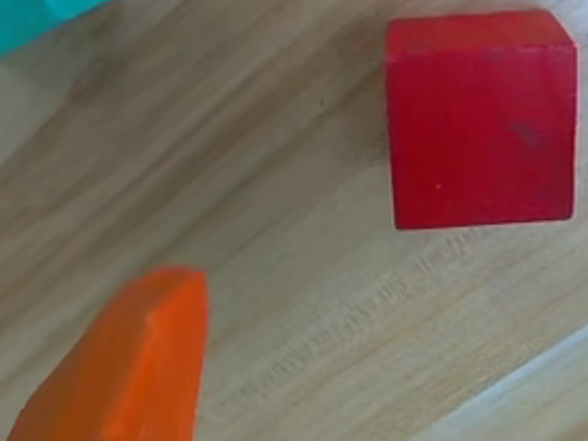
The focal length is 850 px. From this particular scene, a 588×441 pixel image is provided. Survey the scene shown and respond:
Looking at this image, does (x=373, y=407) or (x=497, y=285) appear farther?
(x=373, y=407)

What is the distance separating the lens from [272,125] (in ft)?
0.732

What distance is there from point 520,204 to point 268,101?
7.4cm

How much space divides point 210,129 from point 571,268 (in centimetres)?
10.6

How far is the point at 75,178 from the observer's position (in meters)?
0.236

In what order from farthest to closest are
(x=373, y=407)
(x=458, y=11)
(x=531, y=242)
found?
(x=373, y=407) > (x=531, y=242) > (x=458, y=11)

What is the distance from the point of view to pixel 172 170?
232 millimetres

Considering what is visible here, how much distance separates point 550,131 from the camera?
0.568 feet

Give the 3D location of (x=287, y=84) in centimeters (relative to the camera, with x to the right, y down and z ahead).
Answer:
(-0.1, -3.5, 21.8)

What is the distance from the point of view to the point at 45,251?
0.809 feet

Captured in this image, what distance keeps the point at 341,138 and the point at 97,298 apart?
86 millimetres

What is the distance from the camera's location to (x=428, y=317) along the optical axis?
0.241 m

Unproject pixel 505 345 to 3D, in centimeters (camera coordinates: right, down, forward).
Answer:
(6.2, 3.7, 24.1)

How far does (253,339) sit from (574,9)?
0.420 feet

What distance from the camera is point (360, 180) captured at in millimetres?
226

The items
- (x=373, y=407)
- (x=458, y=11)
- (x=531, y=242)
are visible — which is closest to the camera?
(x=458, y=11)

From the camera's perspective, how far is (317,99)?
0.718ft

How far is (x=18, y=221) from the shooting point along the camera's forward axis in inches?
9.58

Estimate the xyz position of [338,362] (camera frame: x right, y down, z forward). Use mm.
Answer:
(14, 42, 250)

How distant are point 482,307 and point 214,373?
0.271ft

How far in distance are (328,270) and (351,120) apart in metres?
0.044
